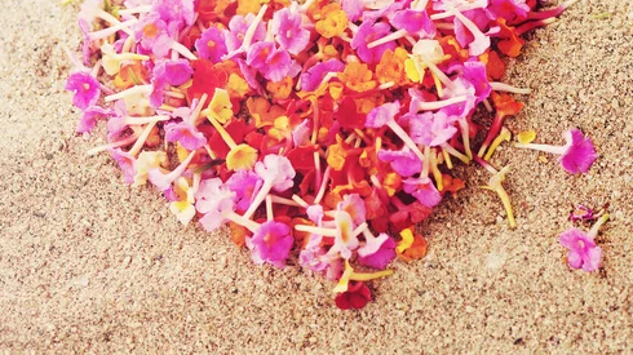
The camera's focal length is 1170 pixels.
- I'm curious how wide the magenta flower at x=570, y=151 is.
- 0.3 inches
- Longest visible extent of the magenta flower at x=570, y=151?
- 0.5 inches
- What is the true 3D distance from the magenta flower at x=570, y=151 to the flower stem at x=544, y=149?
- 0.2 inches
